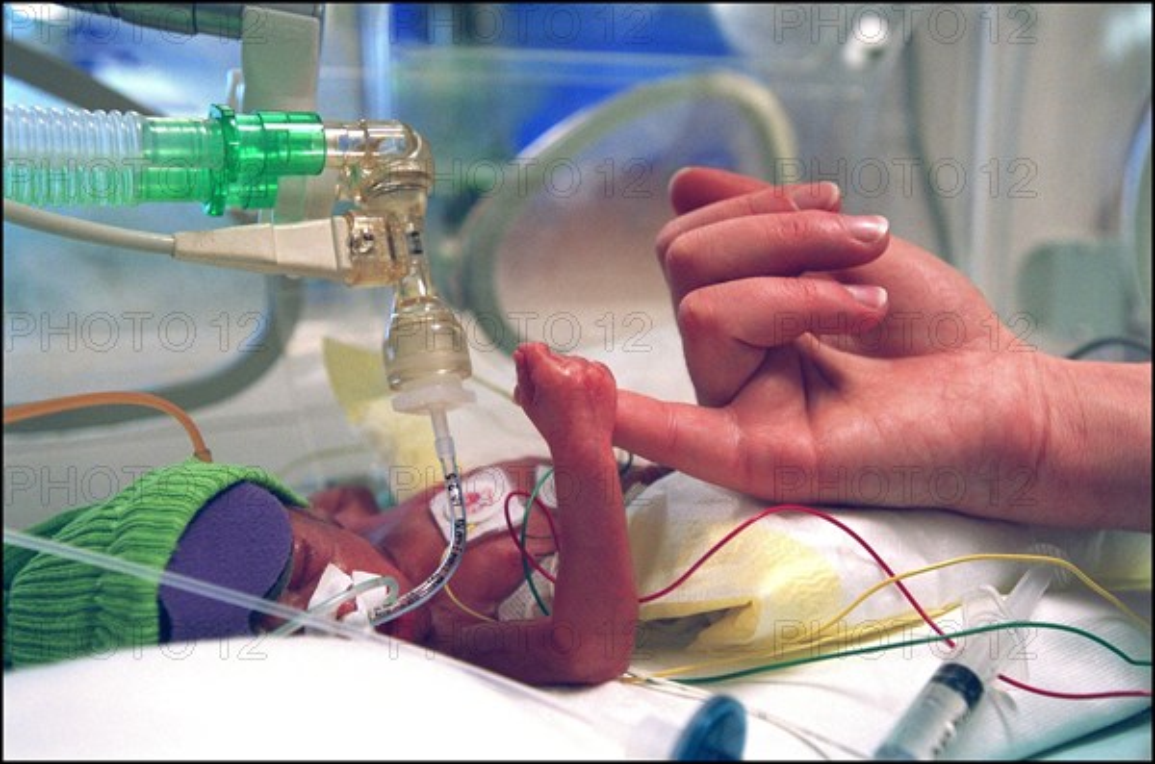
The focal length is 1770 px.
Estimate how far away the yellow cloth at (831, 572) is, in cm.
43.5
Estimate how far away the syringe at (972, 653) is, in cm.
37.4
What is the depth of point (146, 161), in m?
0.407
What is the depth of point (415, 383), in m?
0.419
